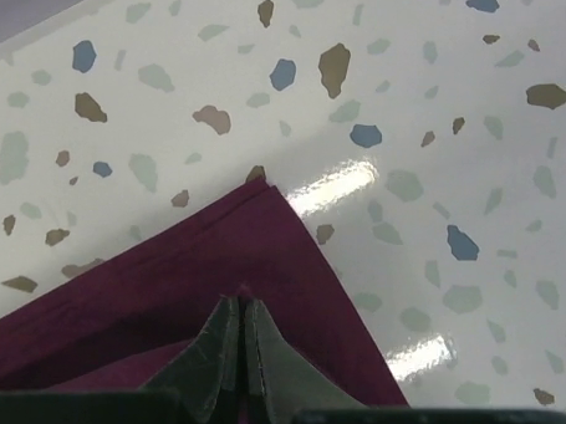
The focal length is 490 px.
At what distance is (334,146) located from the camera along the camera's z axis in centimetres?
25.3

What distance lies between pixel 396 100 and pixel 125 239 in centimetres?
15.4

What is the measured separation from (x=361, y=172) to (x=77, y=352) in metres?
0.171

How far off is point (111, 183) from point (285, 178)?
8.8 cm

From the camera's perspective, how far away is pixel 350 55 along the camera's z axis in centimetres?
25.5

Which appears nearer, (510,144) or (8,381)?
(8,381)

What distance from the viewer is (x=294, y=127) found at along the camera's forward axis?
0.826 feet

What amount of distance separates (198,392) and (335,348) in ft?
0.586

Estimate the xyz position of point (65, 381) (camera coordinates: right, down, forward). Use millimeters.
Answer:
(-111, 86, 236)

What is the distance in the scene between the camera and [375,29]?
0.841 ft

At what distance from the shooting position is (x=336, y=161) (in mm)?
253

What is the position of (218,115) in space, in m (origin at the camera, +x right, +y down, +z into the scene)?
(-0.033, -0.048, 0.249)

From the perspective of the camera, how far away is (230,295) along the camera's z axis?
0.802 feet

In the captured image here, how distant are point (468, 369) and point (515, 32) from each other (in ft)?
0.569

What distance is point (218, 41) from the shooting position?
9.85 inches

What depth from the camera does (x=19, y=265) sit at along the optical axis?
0.787ft

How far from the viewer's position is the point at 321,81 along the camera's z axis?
253 millimetres

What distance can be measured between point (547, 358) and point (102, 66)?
274 mm

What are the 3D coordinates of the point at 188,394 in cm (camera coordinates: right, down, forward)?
(-1.5, 2.9, 7.5)
